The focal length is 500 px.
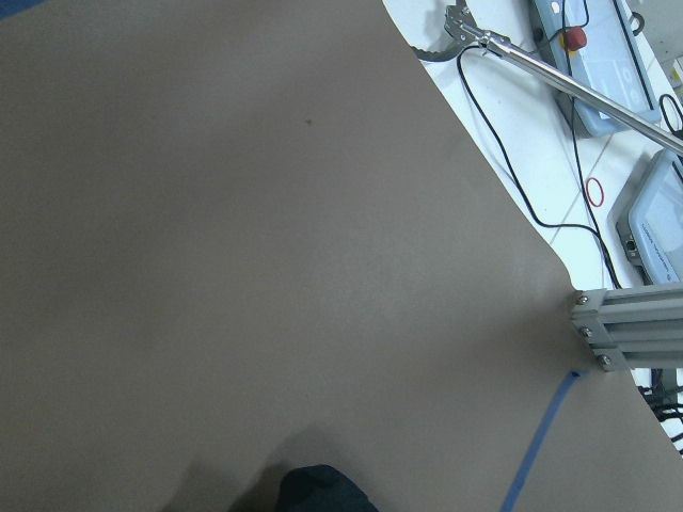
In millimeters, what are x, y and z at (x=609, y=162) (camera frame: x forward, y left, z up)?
(707, -382, 138)

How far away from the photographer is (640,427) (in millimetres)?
439

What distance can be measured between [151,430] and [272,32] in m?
0.23

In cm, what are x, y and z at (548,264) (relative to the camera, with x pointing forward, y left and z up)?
(40.0, -16.6, -0.4)

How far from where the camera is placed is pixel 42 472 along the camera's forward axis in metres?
0.19

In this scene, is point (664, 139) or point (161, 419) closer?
point (161, 419)

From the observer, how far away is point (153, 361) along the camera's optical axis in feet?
0.73

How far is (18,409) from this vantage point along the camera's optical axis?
193 millimetres

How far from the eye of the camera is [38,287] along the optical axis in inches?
8.02

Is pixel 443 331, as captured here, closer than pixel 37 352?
No

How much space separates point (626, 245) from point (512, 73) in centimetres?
28.5

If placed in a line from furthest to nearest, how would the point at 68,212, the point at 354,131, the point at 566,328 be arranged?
1. the point at 566,328
2. the point at 354,131
3. the point at 68,212

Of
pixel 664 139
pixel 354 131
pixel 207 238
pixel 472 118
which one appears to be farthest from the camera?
pixel 664 139

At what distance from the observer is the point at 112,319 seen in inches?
8.55

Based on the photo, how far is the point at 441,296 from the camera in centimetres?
33.0

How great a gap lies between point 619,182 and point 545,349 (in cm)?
44.6

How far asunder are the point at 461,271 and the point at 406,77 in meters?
0.14

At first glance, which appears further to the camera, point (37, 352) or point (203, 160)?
point (203, 160)

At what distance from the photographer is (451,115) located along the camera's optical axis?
0.37 meters

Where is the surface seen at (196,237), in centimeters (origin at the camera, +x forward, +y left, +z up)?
(24.5, 7.1, 1.1)

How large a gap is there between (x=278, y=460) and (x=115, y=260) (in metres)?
0.12

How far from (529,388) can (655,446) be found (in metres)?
0.18

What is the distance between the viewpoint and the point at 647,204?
0.68 metres
